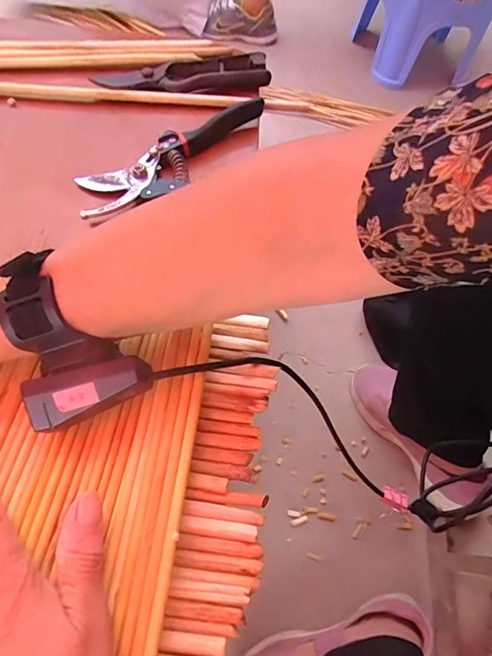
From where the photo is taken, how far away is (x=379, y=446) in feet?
2.234

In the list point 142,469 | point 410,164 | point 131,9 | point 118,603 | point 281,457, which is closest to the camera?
point 410,164

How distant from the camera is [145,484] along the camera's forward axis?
25.0 cm

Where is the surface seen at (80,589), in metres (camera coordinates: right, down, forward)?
(-0.079, 0.125, 0.207)

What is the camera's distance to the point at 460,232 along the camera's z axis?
0.160 m

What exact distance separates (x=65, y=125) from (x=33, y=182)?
7.5 cm

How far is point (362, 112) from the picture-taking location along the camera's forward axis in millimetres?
1130

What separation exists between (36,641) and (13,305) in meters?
0.158

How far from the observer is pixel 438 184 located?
0.158 m

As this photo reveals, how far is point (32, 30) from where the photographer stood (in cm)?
126.8

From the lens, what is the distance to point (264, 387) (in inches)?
12.02

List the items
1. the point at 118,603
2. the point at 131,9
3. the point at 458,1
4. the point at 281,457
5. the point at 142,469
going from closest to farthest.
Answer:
the point at 118,603, the point at 142,469, the point at 281,457, the point at 458,1, the point at 131,9

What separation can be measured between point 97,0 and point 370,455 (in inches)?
53.15

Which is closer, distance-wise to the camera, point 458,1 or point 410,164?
point 410,164

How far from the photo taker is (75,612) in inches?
7.81

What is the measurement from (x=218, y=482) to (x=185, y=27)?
1377mm

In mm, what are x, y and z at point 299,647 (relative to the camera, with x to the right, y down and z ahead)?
(62, 372, 503)

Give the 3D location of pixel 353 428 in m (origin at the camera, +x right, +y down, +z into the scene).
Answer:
(0.171, 0.160, 0.689)

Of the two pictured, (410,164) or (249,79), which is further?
(249,79)

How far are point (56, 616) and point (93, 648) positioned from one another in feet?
0.072

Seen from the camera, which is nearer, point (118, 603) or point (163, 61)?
point (118, 603)

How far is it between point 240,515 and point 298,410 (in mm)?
445

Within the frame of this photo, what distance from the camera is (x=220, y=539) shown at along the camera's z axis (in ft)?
0.843
